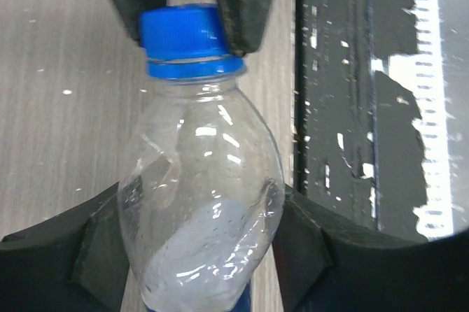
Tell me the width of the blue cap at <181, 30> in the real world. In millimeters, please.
approx. 23 mm

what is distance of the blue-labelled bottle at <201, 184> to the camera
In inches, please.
approx. 3.3 in

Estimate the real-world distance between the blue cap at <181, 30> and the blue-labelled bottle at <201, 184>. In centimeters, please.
approx. 4.1 cm

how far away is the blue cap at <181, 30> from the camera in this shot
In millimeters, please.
approx. 77 mm

